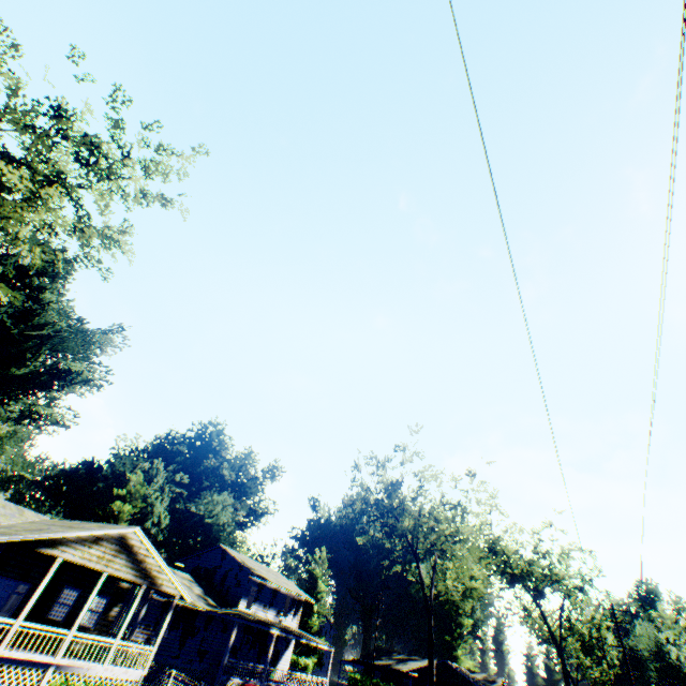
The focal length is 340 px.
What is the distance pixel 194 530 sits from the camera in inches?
1930

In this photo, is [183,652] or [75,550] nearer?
[75,550]

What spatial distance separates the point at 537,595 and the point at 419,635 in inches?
1372

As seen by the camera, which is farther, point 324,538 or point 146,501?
point 324,538

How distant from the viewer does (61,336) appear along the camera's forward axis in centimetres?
4056

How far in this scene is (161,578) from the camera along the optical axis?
20.2 meters

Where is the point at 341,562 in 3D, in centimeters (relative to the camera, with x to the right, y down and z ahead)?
(-36, 4881, 7638)

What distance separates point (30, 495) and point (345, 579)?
68.6 meters

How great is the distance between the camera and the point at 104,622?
2153cm

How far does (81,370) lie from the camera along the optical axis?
41656 millimetres

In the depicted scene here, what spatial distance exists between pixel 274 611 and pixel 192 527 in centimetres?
2142

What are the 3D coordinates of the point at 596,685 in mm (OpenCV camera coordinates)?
(43120, 58253, 58344)

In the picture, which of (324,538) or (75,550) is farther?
(324,538)

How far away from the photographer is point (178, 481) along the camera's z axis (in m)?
51.4

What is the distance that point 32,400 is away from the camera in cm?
4247

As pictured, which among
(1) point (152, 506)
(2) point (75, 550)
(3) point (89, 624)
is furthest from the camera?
(1) point (152, 506)

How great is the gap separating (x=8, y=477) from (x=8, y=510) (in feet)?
200

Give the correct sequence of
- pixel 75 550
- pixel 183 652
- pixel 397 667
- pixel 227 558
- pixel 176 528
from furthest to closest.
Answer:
1. pixel 397 667
2. pixel 176 528
3. pixel 227 558
4. pixel 183 652
5. pixel 75 550

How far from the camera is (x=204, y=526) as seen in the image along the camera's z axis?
49.7 meters

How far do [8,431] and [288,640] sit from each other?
199 ft

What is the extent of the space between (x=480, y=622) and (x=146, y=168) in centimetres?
10299

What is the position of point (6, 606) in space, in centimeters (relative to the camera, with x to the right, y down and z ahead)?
(-2440, 1911, 2491)

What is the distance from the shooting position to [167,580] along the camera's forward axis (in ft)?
67.3
